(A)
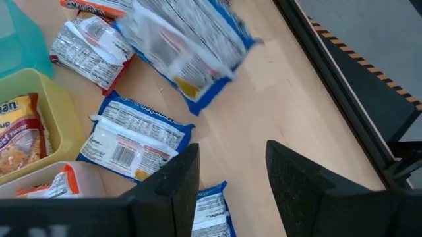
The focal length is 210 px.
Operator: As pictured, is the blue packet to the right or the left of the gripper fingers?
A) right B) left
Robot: B) left
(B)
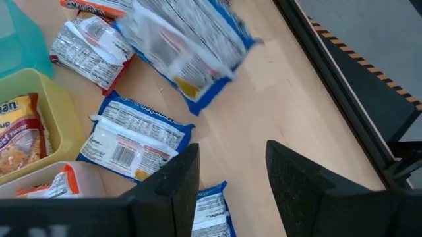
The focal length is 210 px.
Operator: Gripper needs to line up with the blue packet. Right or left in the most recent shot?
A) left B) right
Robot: A) left
